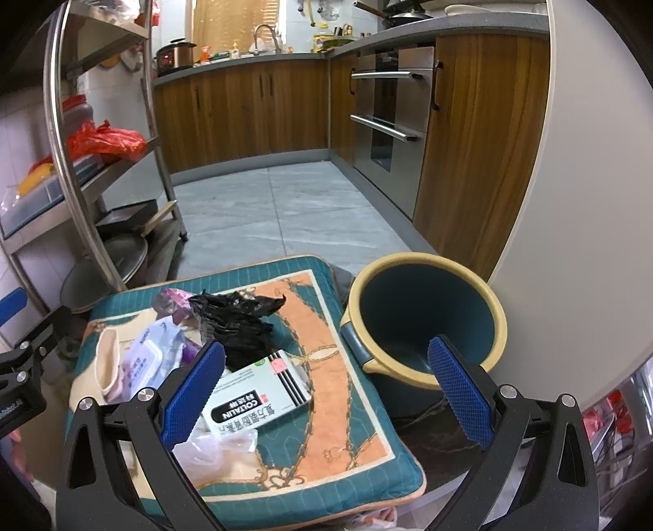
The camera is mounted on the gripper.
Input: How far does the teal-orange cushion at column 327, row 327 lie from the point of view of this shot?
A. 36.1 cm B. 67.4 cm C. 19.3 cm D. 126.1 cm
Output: A.
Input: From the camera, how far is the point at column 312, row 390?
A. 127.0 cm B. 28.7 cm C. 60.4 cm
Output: B.
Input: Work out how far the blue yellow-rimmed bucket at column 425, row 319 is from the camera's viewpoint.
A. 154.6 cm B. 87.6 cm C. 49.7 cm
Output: C.
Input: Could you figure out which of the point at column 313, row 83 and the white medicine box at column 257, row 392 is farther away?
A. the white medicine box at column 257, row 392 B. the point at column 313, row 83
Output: B.
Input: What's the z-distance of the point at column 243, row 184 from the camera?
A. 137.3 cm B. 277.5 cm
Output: A.
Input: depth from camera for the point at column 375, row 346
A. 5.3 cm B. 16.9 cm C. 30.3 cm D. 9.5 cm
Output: C.
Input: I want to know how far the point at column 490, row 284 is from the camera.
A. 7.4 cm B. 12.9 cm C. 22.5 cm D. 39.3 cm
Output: D.
